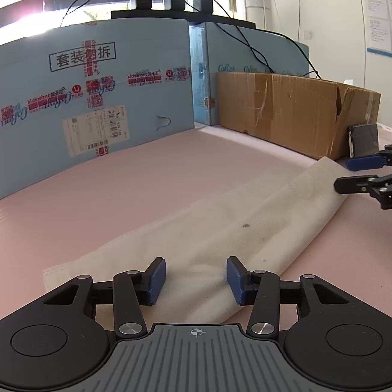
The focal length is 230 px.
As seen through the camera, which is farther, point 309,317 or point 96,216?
point 96,216

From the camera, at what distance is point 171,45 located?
407mm

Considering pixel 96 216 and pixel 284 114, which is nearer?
pixel 96 216

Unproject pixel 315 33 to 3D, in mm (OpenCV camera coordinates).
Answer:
(1128, -1577, 1509)

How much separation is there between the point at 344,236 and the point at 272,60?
0.600 metres

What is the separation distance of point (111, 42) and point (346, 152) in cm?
48.2

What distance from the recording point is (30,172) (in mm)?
332

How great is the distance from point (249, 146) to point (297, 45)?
1.687 ft

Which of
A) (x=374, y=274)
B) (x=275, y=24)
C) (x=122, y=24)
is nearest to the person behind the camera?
(x=374, y=274)

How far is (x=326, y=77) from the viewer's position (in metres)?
1.647

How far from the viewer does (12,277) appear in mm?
157

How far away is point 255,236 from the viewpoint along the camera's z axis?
0.177 meters

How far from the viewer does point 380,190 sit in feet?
0.512

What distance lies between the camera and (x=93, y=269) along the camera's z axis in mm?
155

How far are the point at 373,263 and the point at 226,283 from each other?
0.468 ft

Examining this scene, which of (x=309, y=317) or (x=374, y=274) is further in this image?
(x=374, y=274)

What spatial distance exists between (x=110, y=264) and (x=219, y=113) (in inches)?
18.72

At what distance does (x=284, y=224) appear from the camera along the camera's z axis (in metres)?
0.191

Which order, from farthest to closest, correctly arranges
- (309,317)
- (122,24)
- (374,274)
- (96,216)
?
(122,24) > (96,216) > (374,274) > (309,317)

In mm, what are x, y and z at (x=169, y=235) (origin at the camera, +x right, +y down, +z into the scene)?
(-23, 34, 191)

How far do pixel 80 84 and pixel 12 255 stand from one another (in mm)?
311

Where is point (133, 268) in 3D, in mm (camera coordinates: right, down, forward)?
(-48, 54, 159)

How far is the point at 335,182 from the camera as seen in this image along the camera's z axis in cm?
21.3
